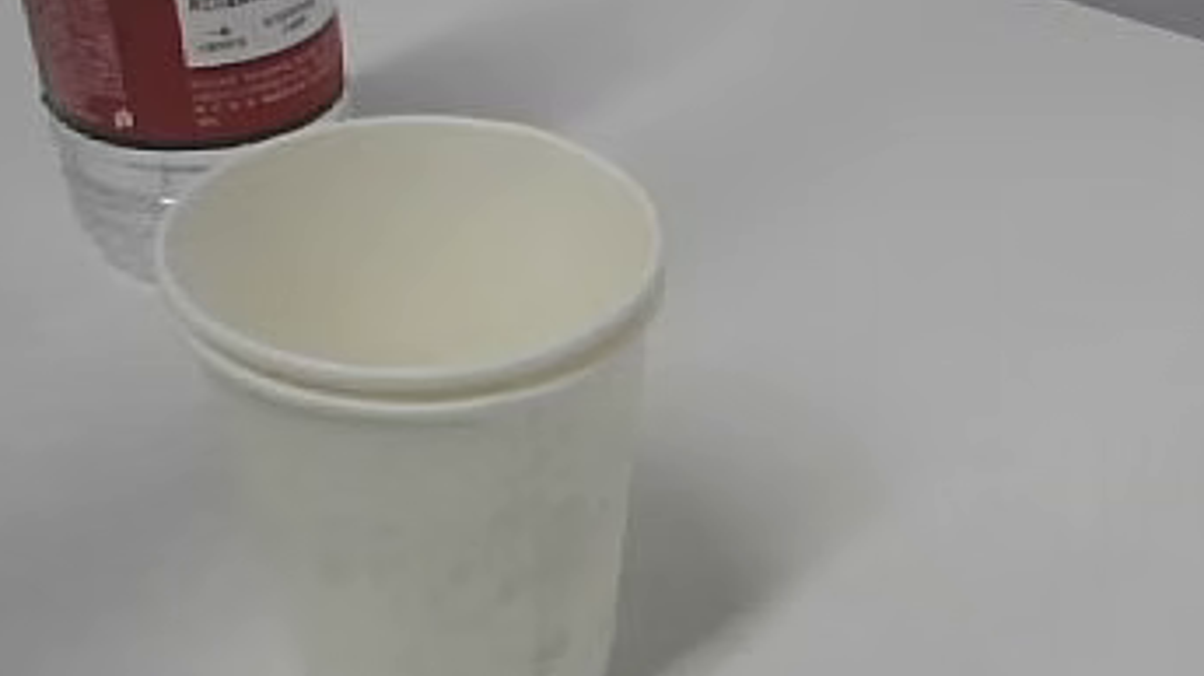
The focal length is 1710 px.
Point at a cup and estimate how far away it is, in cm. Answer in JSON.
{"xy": [414, 302], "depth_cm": 28.6}
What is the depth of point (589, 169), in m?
0.27
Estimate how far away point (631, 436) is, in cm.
27.0
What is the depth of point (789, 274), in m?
0.42
